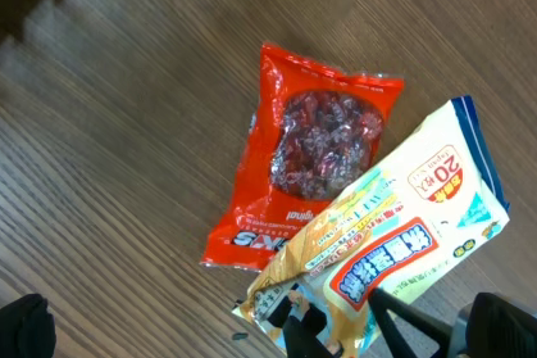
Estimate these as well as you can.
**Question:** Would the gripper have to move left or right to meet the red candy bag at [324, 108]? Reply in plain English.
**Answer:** Right, no doubt.

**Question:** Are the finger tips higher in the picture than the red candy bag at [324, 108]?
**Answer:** No.

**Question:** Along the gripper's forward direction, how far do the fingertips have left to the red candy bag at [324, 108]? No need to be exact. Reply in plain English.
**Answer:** Approximately 19 centimeters.

